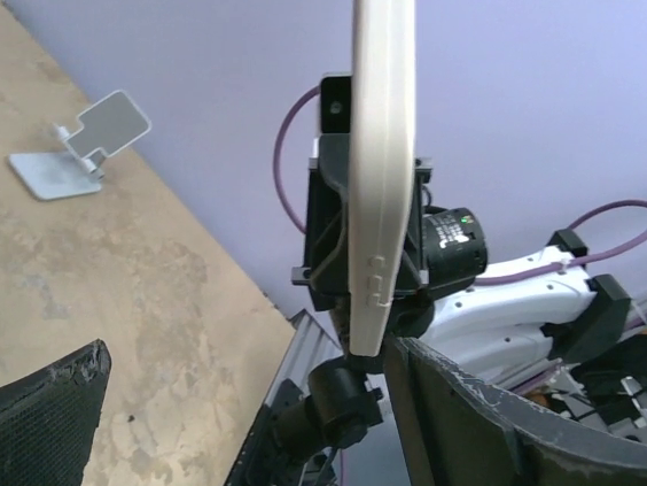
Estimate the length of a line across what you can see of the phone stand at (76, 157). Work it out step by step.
Physical size ≈ 15.6 cm
Edges: (30, 189), (143, 114)
Size in the image = √((143 - 30)² + (189 - 114)²) = 136 px
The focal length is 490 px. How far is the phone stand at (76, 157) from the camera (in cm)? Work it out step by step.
Distance = focal length · physical size / size in the image = 490 · 15.6 / 136 = 56.2 cm
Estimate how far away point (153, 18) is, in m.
0.759
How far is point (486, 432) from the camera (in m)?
0.090
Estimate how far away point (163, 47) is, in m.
0.771
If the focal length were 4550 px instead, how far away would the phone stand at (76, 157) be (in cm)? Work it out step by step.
Distance = focal length · physical size / size in the image = 4550 · 15.6 / 136 = 521.9 cm
